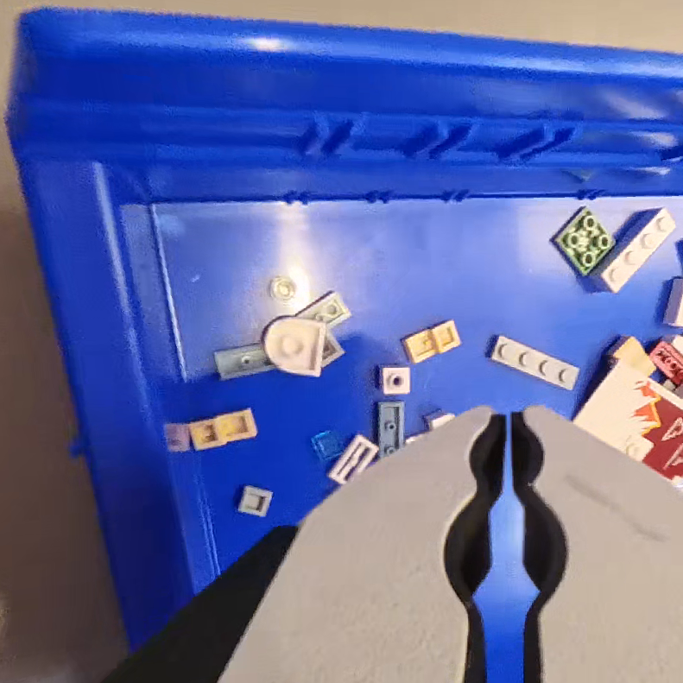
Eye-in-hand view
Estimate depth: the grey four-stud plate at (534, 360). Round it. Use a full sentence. Along the camera's viewing axis, the grey four-stud plate at (534, 360) is 23 cm out.
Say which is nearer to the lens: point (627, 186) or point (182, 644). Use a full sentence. Weighing point (627, 186) against point (182, 644) for camera distance, the nearer is point (182, 644).
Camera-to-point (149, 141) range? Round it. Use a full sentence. In camera coordinates, point (149, 141) has a depth of 15 cm.
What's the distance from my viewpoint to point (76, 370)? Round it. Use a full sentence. Measured from the camera, point (76, 370) is 16 cm away.
